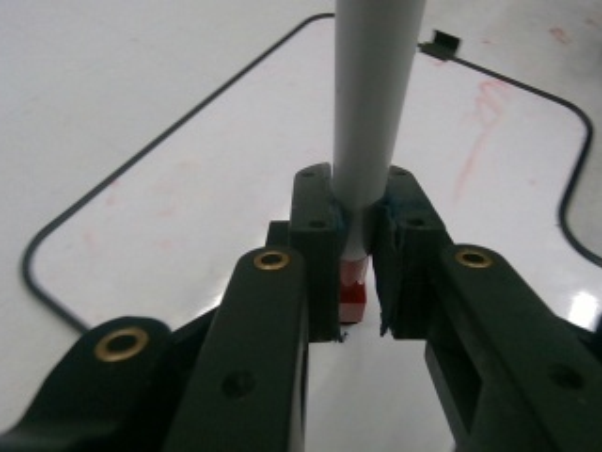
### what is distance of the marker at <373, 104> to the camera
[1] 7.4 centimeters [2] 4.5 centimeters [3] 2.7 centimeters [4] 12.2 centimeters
1

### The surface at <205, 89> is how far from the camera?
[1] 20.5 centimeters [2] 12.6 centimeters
1

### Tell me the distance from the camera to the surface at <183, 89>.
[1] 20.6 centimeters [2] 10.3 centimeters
1

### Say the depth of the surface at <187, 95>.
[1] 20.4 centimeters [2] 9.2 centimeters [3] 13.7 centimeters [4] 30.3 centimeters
1

